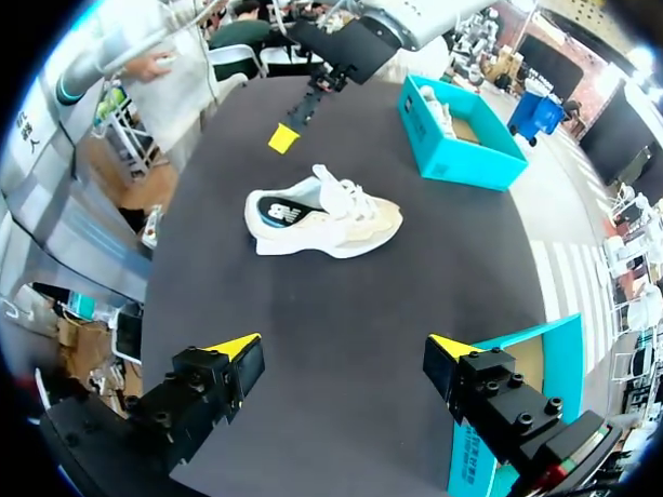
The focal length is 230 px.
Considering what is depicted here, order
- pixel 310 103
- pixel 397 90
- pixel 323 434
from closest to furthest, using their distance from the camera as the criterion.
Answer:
pixel 310 103
pixel 323 434
pixel 397 90

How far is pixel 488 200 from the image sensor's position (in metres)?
0.516

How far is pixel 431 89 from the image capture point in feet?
1.726

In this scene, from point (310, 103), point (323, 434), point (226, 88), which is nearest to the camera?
point (310, 103)

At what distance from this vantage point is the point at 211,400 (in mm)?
55

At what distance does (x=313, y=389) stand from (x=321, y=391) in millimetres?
15

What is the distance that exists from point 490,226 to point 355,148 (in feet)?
1.339

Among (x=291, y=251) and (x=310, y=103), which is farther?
(x=291, y=251)

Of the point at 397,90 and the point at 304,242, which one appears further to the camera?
the point at 397,90

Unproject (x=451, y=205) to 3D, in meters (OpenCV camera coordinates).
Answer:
(0.292, -0.107, 0.496)

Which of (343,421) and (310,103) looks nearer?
(310,103)

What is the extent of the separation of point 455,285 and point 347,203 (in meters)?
0.277

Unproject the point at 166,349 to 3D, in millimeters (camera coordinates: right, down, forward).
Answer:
(-338, 198, 336)

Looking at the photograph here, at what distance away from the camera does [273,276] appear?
1.348ft

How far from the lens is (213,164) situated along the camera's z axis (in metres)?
0.525

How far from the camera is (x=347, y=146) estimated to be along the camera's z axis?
55.7cm

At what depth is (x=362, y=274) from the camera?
0.418m

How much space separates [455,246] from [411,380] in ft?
0.977

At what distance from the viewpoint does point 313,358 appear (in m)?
0.354

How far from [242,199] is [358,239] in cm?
27.8

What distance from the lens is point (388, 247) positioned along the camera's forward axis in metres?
0.442

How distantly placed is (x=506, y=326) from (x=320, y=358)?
411 mm

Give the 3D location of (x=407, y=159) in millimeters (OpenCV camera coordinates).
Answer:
(198, -240, 551)
